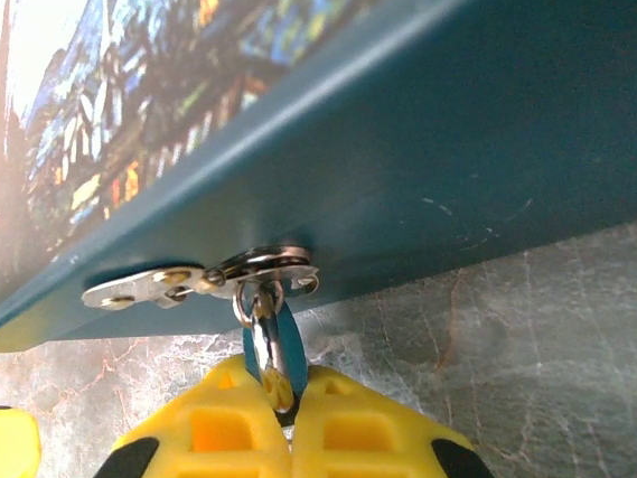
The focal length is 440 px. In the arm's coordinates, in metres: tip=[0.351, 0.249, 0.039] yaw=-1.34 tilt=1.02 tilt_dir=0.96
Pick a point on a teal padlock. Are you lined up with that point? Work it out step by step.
Teal padlock: at (263, 352)
Where the gripper would land if it went straight down: (361, 382)
Gap right in the picture ~ 0.011 m (as if seen from straight overhead; perspective puts the point's pixel left of the landing spot)
Gap up in the picture ~ 0.009 m
Picture right, in the arm's axes = (cos(yaw), sin(yaw)) = (cos(-1.34), sin(-1.34)) = (0.229, -0.973)
Picture up, in the arm's axes = (-sin(yaw), cos(yaw)) = (0.973, 0.229)
Move = gap right * picture right + gap up * picture up = 0.011 * (0.229, -0.973) + 0.009 * (0.973, 0.229) = (0.011, -0.009) m
Target = tip + move = (0.351, 0.249) + (0.011, -0.009) = (0.362, 0.240) m
Distance to move = sqrt(0.011**2 + (-0.009)**2) = 0.014 m
Lined up (within 0.02 m)? 0.014 < 0.02, so yes
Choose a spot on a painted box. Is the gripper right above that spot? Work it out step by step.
Painted box: at (437, 128)
Where the gripper would land if it went straight down: (361, 382)
Gap right in the picture ~ 0.053 m
Gap up in the picture ~ 0.031 m
Picture right, in the arm's axes = (cos(yaw), sin(yaw)) = (cos(-1.34), sin(-1.34)) = (0.229, -0.973)
Picture up, in the arm's axes = (-sin(yaw), cos(yaw)) = (0.973, 0.229)
Move = gap right * picture right + gap up * picture up = 0.053 * (0.229, -0.973) + 0.031 * (0.973, 0.229) = (0.042, -0.044) m
Target = tip + move = (0.351, 0.249) + (0.042, -0.044) = (0.393, 0.205) m
Distance to move = sqrt(0.042**2 + (-0.044)**2) = 0.061 m
Lined up (within 0.02 m)? 0.061 >= 0.02, so no
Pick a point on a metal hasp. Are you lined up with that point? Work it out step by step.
Metal hasp: at (194, 282)
Where the gripper would land if it went straight down: (361, 382)
Gap right in the picture ~ 0.010 m (as if seen from straight overhead; perspective puts the point's pixel left of the landing spot)
Gap up in the picture ~ 0.020 m
Picture right, in the arm's axes = (cos(yaw), sin(yaw)) = (cos(-1.34), sin(-1.34)) = (0.229, -0.973)
Picture up, in the arm's axes = (-sin(yaw), cos(yaw)) = (0.973, 0.229)
Move = gap right * picture right + gap up * picture up = 0.010 * (0.229, -0.973) + 0.020 * (0.973, 0.229) = (0.022, -0.005) m
Target = tip + move = (0.351, 0.249) + (0.022, -0.005) = (0.373, 0.244) m
Distance to move = sqrt(0.022**2 + (-0.005)**2) = 0.023 m
Lined up (within 0.02 m)? 0.023 >= 0.02, so no
